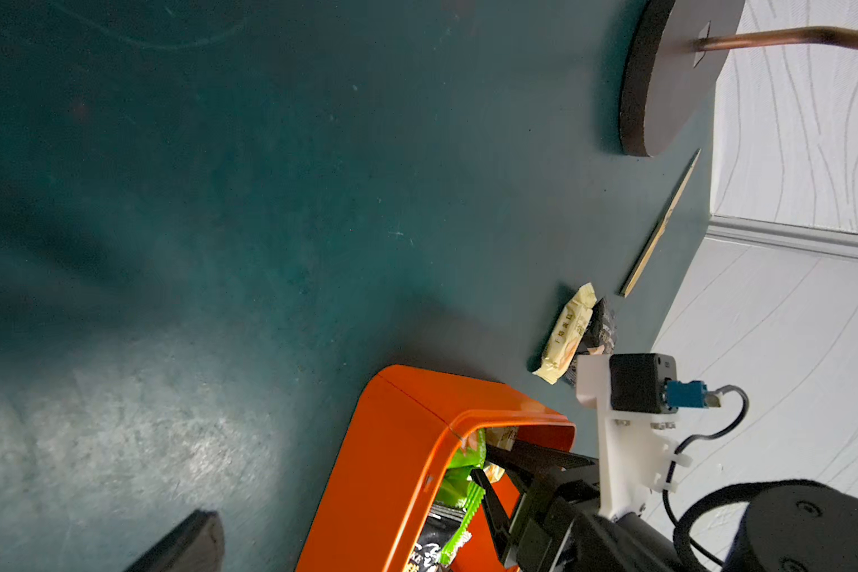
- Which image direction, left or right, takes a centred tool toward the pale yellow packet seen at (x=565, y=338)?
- right
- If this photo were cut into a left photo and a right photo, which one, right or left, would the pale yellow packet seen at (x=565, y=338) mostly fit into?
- right
